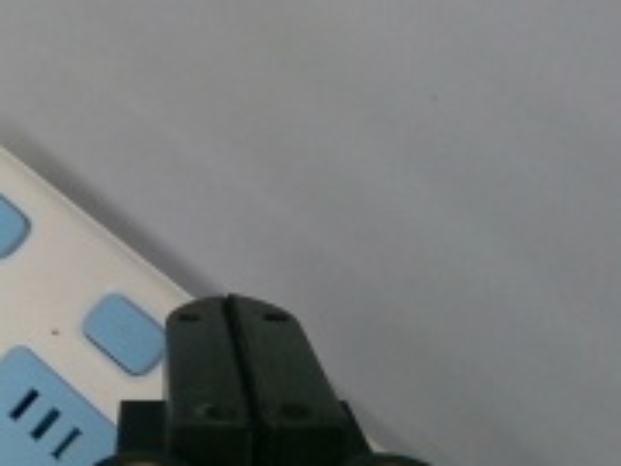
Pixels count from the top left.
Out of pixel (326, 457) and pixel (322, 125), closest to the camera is pixel (326, 457).
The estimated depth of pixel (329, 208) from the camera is eight inches.
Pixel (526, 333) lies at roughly eight inches from the camera.
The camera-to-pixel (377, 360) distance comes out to seven inches.
